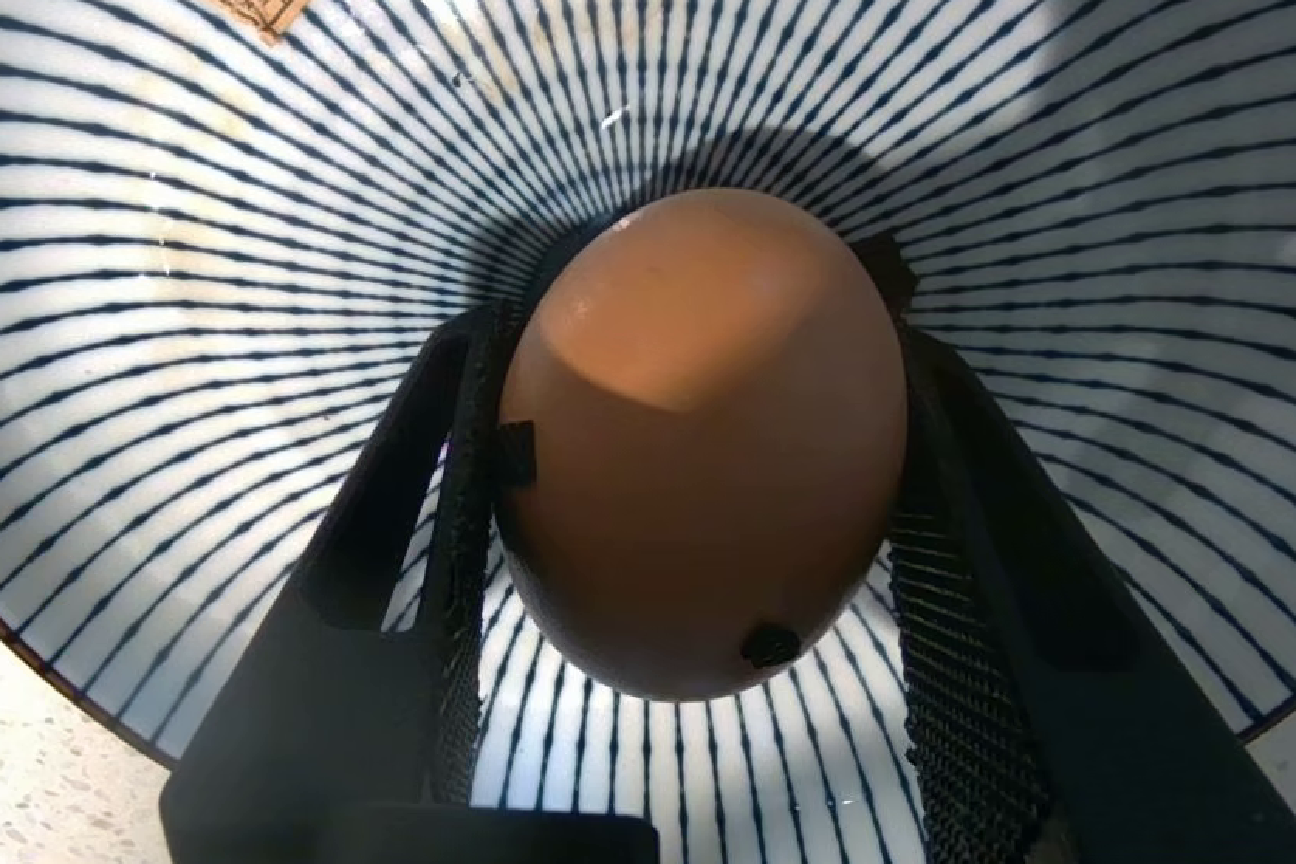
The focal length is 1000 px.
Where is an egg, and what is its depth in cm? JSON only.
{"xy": [703, 397], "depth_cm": 8.9}
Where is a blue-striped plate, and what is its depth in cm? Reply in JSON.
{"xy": [1165, 67], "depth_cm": 10.6}
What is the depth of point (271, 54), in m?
0.111
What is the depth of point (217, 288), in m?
0.128
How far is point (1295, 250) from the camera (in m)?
0.110
